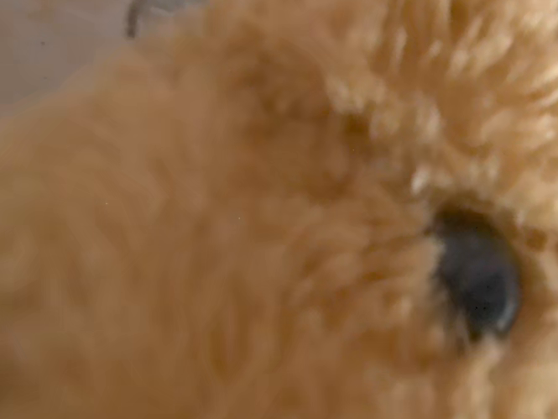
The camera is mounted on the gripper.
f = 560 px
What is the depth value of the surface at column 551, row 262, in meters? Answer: Its depth is about 0.057 m.
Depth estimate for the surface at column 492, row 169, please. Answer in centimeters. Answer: Somewhere near 5.7 cm.
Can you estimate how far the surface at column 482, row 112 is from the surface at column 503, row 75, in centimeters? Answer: Close to 0.5 cm.
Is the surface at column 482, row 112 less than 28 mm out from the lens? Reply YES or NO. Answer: NO
